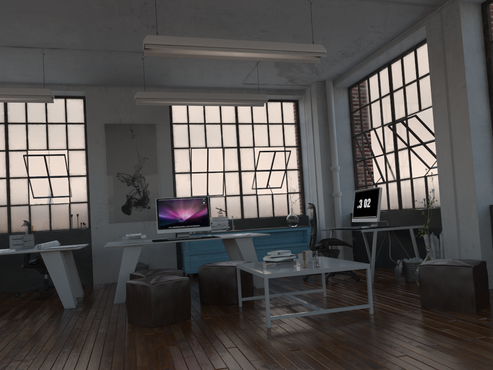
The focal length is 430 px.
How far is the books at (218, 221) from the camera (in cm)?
750.9
